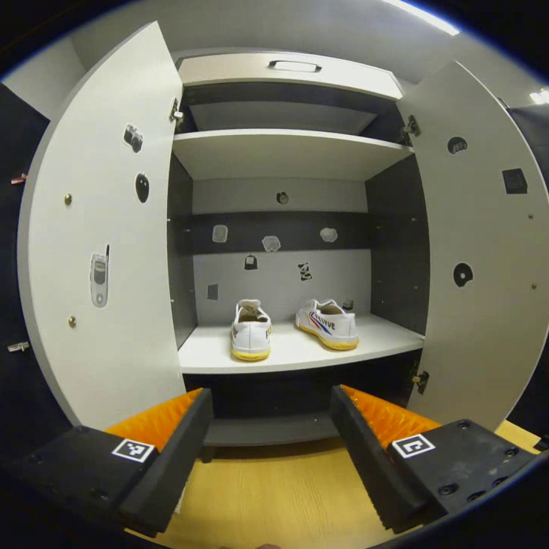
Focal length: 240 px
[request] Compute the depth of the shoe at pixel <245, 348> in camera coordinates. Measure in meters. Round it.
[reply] 0.38 meters
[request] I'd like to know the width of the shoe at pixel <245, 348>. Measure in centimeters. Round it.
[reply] 7 centimeters
